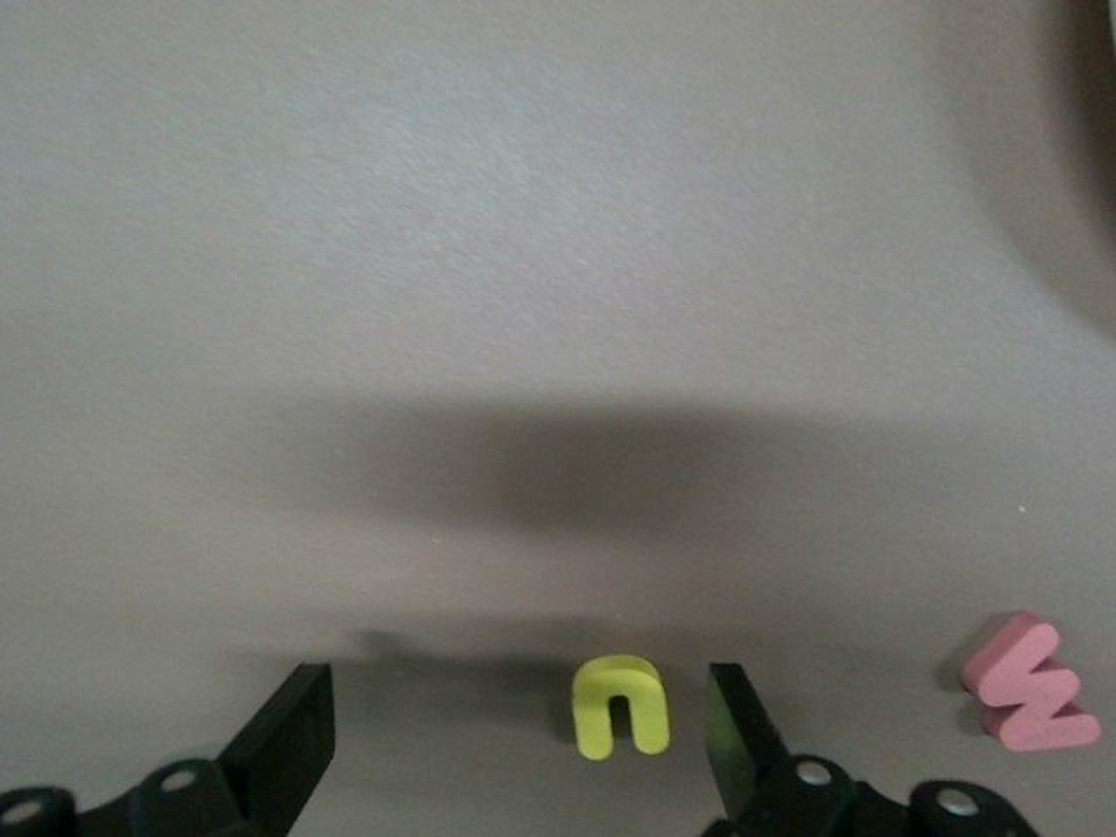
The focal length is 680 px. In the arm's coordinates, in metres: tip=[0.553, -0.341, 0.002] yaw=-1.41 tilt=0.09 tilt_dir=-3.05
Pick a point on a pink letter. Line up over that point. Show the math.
Pink letter: pixel (1034, 686)
Where the gripper would land: (524, 657)
Error right in the image ≈ 0.129 m
Error up in the image ≈ -0.007 m
Image right, in the arm's axes = (cos(yaw), sin(yaw)) = (cos(-1.41), sin(-1.41)) = (0.160, -0.987)
Image up, in the arm's axes = (-sin(yaw), cos(yaw)) = (0.987, 0.160)
Move = error right · image right + error up · image up = 0.129 · (0.160, -0.987) + (-0.007) · (0.987, 0.160) = (0.014, -0.128) m
Target = tip + move = (0.553, -0.341) + (0.014, -0.128) = (0.567, -0.469) m
Length of the move = √(0.014² + (-0.128)²) = 0.129 m
Lined up already (within 0.02 m)? 0.129 ≥ 0.02, so no
